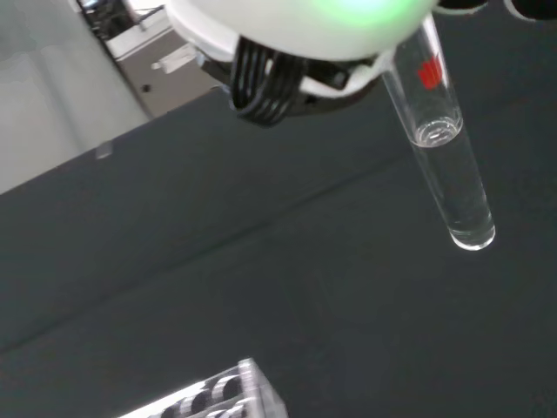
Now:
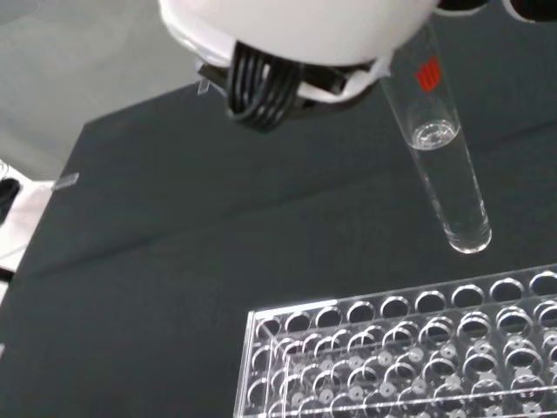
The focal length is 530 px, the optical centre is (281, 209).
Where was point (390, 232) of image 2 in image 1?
[115, 360]
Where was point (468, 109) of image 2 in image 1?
[187, 222]
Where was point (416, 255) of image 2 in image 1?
[136, 380]
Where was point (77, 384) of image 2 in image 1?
out of view
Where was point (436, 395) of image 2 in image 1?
out of view
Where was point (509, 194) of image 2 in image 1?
[215, 301]
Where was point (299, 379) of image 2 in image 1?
out of view
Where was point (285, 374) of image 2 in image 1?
out of view
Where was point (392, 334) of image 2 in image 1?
out of view
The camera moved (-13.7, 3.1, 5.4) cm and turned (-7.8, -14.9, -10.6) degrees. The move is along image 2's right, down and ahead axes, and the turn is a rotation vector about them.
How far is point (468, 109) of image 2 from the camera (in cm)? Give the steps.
In image 1: (187, 222)
Lens distortion: small
Corrected for the turn = (187, 222) rotated by (7.8, 14.9, 10.6) degrees = (331, 145)
Parallax in x = 331 − 468 = -137 px
Pixels from centre = 331 − 281 = 50 px
Depth = (focal length × move right − pixels from centre × move ahead) / parallax = (530 × (-13.7) − 50 × 5.4) / (-137) = (-7261 − 270) / (-137) = -7531 / (-137) = 55.0 cm
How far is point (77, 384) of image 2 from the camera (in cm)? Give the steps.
In image 1: out of view, so can't triangulate
Estimated depth ≈ 52.5 cm
